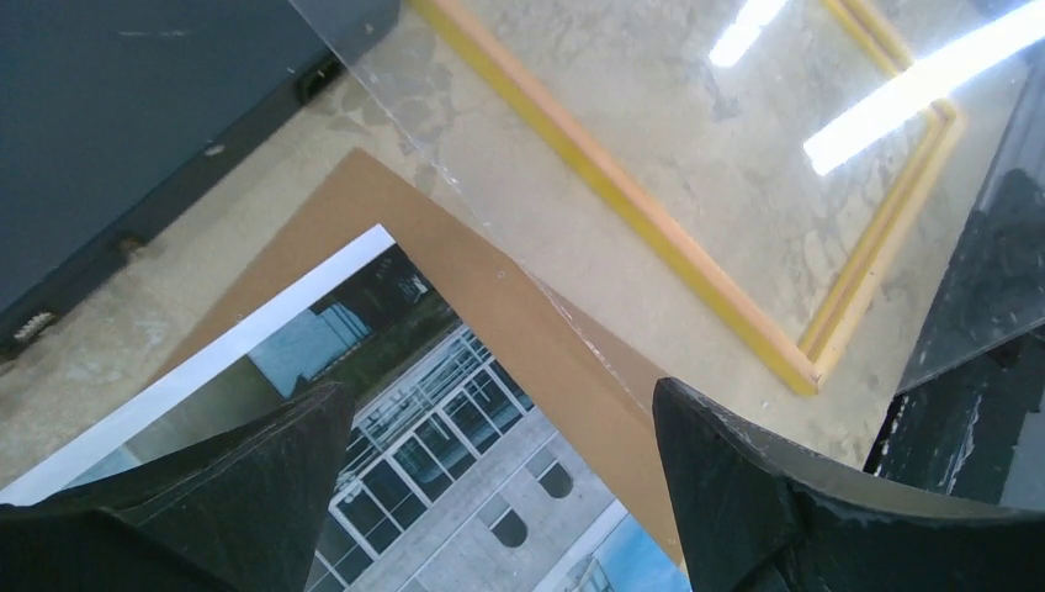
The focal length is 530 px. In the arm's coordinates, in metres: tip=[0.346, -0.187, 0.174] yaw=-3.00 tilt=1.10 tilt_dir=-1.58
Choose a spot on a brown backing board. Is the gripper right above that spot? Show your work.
Brown backing board: pixel (593, 395)
Where the gripper would land: (433, 412)
Offset right in the image ≈ 0.098 m
Offset up in the image ≈ 0.012 m
Image right, in the arm's axes = (cos(yaw), sin(yaw)) = (cos(-3.00), sin(-3.00)) = (-0.990, -0.141)
Image up, in the arm's axes = (-sin(yaw), cos(yaw)) = (0.141, -0.990)
Move = offset right * image right + offset up * image up = 0.098 * (-0.990, -0.141) + 0.012 * (0.141, -0.990) = (-0.095, -0.026) m
New position = tip + move = (0.346, -0.187) + (-0.095, -0.026) = (0.251, -0.213) m
Distance to move = sqrt((-0.095)^2 + (-0.026)^2) = 0.098 m
Lined up (within 0.02 m)? 0.098 >= 0.02, so no
